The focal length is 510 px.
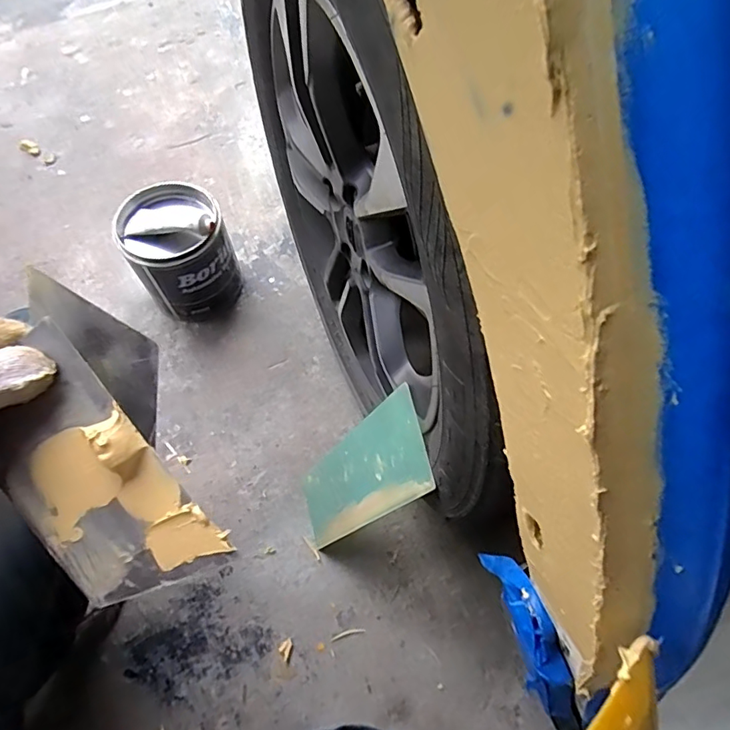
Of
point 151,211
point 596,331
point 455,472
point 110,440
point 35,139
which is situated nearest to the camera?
point 596,331

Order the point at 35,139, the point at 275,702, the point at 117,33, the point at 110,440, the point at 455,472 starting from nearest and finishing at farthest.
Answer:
the point at 110,440
the point at 455,472
the point at 275,702
the point at 35,139
the point at 117,33

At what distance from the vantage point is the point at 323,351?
822 mm

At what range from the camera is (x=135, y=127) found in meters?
1.00

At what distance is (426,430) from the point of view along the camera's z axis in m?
0.46

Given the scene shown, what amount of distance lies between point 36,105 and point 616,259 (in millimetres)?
1226

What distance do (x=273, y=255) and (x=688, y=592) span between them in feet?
2.75

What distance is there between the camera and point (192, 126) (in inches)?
39.64

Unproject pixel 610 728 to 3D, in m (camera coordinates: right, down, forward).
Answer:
(0.068, 0.100, 0.140)

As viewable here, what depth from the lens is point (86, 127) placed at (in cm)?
99.8

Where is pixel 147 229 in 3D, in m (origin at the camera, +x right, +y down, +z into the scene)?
(-0.318, -0.199, 0.746)

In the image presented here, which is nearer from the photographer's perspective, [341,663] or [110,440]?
[110,440]

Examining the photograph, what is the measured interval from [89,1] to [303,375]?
106.5 cm

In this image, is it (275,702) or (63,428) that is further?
(275,702)

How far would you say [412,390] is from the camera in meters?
0.47

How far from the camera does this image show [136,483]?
237mm

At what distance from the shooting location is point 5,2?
1164mm

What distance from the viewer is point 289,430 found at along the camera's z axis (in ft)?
2.50

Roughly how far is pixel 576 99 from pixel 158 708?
0.75 m

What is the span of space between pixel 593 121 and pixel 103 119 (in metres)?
1.17

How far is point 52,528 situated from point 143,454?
60mm

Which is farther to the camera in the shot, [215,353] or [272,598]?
[215,353]

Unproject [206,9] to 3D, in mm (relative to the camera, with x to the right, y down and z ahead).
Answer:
(-350, -784, 1125)
